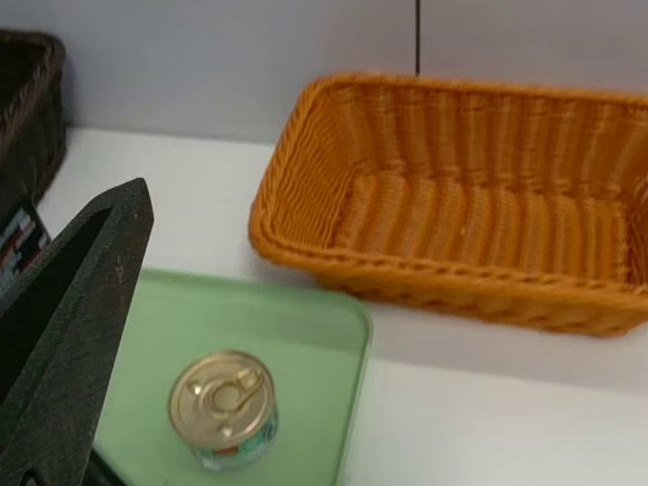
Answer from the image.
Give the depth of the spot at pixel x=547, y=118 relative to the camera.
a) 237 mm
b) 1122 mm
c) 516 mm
c) 516 mm
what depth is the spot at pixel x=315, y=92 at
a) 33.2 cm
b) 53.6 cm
b) 53.6 cm
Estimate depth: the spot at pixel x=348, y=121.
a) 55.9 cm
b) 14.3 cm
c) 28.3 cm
a) 55.9 cm
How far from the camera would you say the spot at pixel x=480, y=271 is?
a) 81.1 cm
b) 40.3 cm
b) 40.3 cm
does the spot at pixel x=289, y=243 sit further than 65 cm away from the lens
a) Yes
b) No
b) No
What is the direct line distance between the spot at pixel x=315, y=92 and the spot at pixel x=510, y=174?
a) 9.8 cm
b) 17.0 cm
b) 17.0 cm
